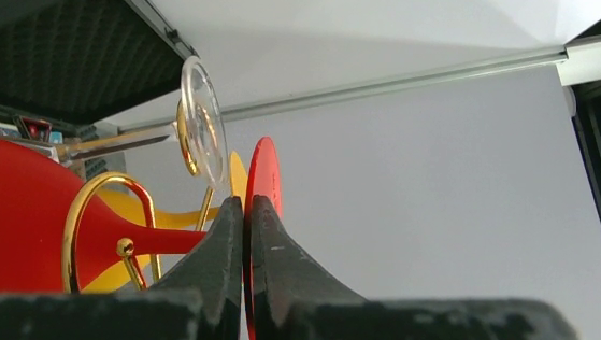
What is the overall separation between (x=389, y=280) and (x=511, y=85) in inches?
18.62

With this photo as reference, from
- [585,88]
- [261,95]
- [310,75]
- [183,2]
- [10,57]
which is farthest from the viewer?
[585,88]

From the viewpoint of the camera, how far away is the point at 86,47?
479 mm

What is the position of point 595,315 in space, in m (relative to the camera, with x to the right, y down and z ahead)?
(0.554, 0.274, 0.947)

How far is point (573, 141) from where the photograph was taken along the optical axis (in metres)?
0.978

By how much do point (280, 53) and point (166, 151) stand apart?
16.20 inches

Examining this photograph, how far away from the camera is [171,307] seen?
0.033 meters

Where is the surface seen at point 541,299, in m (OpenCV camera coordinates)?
(0.461, 0.248, 0.955)

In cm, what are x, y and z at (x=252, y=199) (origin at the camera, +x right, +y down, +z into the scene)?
(-1.4, 0.8, 13.1)

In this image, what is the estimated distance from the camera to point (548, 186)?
0.973m

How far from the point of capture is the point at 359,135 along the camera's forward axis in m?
0.999

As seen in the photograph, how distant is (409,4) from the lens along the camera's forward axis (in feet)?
2.088

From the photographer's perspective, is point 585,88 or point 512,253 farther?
point 585,88

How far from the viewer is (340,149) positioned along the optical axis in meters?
0.999

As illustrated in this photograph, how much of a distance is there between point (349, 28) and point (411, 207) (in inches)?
17.29

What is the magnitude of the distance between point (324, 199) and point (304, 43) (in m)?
0.384

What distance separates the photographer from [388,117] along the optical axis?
3.280ft

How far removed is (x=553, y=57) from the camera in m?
0.985

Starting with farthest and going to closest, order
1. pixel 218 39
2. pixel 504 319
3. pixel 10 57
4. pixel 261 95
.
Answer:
pixel 261 95 → pixel 218 39 → pixel 10 57 → pixel 504 319

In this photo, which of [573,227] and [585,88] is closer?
[573,227]

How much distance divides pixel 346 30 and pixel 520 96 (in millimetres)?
493

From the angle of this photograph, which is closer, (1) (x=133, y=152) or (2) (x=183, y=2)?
(2) (x=183, y=2)

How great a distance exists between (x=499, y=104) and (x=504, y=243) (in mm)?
281
